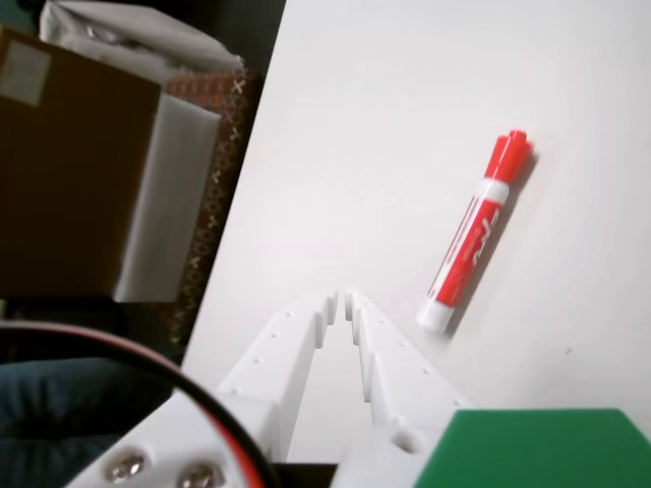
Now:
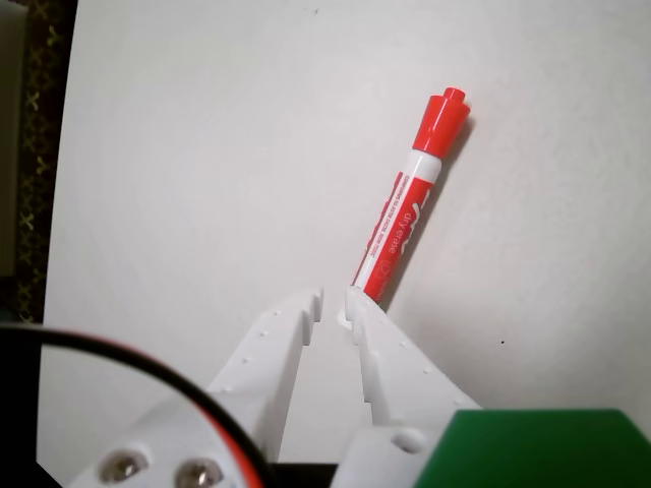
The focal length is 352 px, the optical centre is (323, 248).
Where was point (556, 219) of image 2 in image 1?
[617, 233]
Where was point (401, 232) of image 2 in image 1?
[472, 243]
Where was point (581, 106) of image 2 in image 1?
[633, 137]
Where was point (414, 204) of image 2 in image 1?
[484, 220]
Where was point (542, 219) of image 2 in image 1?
[603, 233]
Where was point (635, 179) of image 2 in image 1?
out of view
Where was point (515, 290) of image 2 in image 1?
[582, 299]
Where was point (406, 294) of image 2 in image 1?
[480, 301]
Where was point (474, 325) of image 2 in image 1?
[544, 333]
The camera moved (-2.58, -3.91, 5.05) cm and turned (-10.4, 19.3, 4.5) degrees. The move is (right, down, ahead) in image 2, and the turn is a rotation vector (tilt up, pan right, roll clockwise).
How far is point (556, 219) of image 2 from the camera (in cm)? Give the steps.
Match in image 1: (617, 233)
Lens distortion: small
Without the rotation = (617, 233) rotated by (10.4, -19.3, -4.5) degrees = (456, 161)
Shift in x = 456 - 556 = -100 px
Pixels from centre = 456 - 323 = 133 px
Depth = (focal length × move right - pixels from centre × move ahead) / shift = (352 × (-2.58) - 133 × 5.05) / (-100) = (-908.16 - 671.65) / (-100) = -1579.81 / (-100) = 15.8 cm
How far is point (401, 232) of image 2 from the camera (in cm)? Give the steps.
Match in image 1: (472, 243)
Lens distortion: small
Without the rotation = (472, 243) rotated by (10.4, -19.3, -4.5) degrees = (344, 174)
Shift in y = 174 - 232 = -58 px
Pixels from centre = 174 - 248 = -74 px
Depth = (focal length × move down - pixels from centre × move ahead) / shift = (352 × (-3.91) - (-74) × 5.05) / (-58) = (-1376.32 - (-373.7)) / (-58) = -1002.62 / (-58) = 17.3 cm
